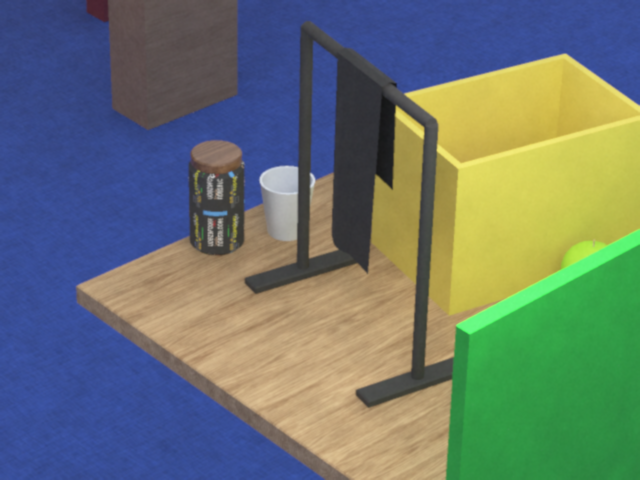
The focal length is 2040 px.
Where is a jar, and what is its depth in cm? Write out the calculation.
Pixel: (216, 197)
Edges: (216, 140), (216, 255)
Span in the image = 255 - 140 = 115 px
Actual span ≈ 15.5 cm
Depth = focal length × actual span / span in the image = 2040 × 15.5 / 115 = 275.0 cm
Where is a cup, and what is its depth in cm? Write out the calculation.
Pixel: (282, 201)
Edges: (279, 167), (279, 239)
Span in the image = 239 - 167 = 72 px
Actual span ≈ 10.0 cm
Depth = focal length × actual span / span in the image = 2040 × 10.0 / 72 = 283.3 cm
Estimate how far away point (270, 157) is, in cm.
472.2
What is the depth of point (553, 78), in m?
2.795
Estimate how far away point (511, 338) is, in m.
2.135
